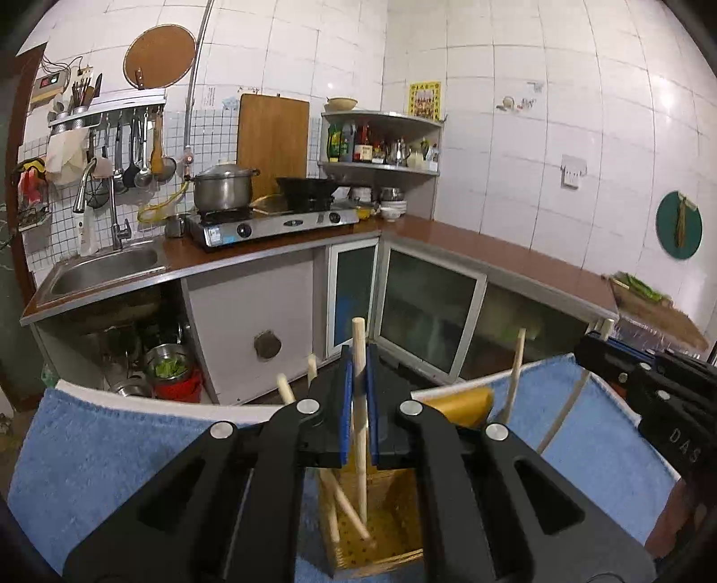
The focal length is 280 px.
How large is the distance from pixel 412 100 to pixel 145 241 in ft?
5.881

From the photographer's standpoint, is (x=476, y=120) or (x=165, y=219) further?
(x=476, y=120)

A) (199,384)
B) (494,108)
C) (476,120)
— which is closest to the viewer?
(199,384)

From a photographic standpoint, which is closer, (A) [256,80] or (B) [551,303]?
(B) [551,303]

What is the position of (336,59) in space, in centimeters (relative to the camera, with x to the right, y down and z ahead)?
(-13.9, -145.8, 133.9)

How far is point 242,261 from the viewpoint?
84.5cm

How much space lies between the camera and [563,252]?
117.2 centimetres

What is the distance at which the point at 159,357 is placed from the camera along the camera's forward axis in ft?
2.917

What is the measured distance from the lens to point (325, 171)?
163.6 centimetres

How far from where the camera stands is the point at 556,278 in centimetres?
91.0

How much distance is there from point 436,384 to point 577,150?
143.0 centimetres

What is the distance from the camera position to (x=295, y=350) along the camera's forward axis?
128.8 centimetres

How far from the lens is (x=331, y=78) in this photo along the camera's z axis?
138.5 cm

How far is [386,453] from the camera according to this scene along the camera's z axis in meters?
0.065

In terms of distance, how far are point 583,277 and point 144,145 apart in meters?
2.028

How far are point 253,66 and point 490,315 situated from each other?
1679 mm

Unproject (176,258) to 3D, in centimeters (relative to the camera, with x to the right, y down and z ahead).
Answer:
(-60.8, -9.1, 78.5)

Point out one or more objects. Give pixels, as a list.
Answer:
- blue towel (112, 444)
- wooden chopstick (360, 431)
- yellow utensil holder (386, 529)
